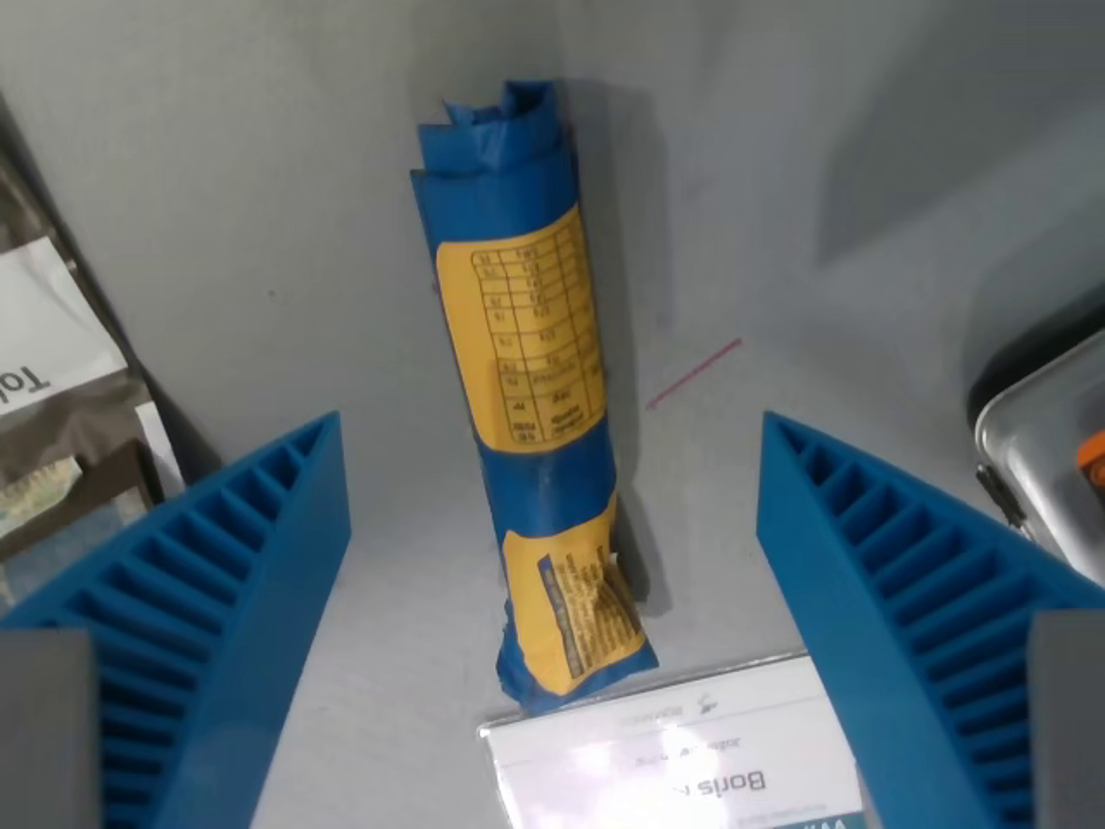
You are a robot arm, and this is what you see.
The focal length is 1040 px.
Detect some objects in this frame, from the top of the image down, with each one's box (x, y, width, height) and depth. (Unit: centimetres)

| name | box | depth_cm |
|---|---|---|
| blue rolled snack wrapper | [411, 83, 245, 629] | 21.0 |
| brown plastic package | [0, 150, 152, 337] | 26.4 |
| silver metal tin | [976, 332, 129, 252] | 24.6 |
| white name badge | [482, 656, 383, 173] | 30.8 |

